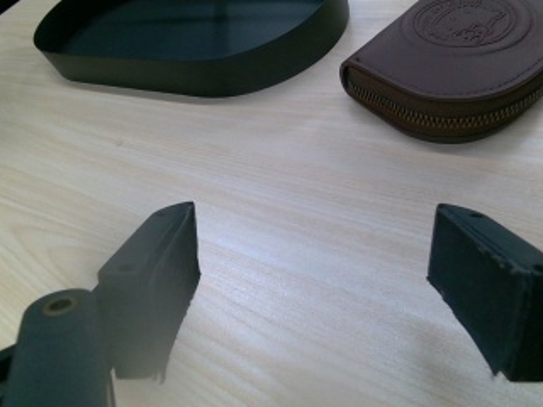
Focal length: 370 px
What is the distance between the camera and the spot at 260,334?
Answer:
14.8 centimetres.
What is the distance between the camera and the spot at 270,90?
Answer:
23.8 centimetres.
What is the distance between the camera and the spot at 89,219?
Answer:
21.5 centimetres.
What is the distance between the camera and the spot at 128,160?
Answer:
23.7 centimetres.
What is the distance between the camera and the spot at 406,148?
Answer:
18.0 centimetres.
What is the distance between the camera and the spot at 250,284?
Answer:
16.2 centimetres.
